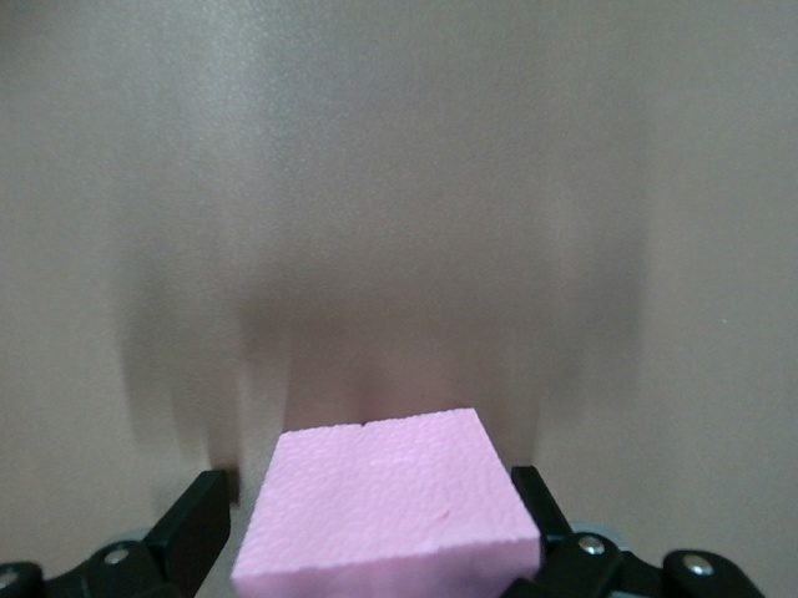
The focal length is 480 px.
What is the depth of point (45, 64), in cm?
12.4
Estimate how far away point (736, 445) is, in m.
0.162
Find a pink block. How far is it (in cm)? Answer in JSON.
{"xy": [392, 507], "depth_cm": 10.8}
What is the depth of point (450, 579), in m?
0.097
